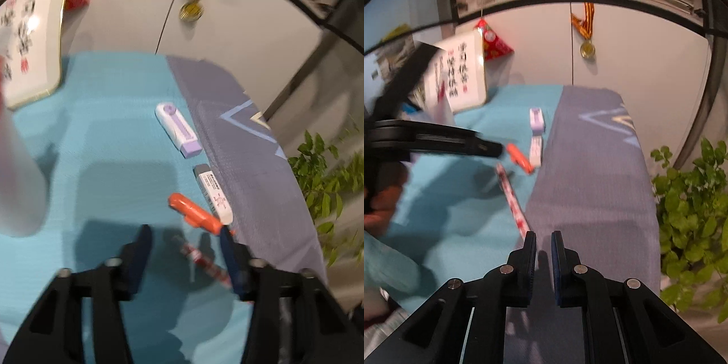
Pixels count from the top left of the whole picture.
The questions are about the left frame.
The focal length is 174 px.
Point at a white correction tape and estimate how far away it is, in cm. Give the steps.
Location: (213, 193)
Edges: (199, 164), (228, 225)
Span in pixels = √((228 - 199)² + (225 - 164)²) = 68 px
Physical span ≈ 6.5 cm
Depth = focal length · physical span / span in pixels = 174 · 6.5 / 68 = 16.6 cm
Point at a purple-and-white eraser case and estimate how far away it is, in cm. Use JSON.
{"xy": [177, 129], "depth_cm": 17.8}
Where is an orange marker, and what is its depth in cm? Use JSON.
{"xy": [193, 210], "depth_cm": 14.4}
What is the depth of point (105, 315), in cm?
4.4
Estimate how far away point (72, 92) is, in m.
0.174
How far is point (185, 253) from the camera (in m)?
0.137
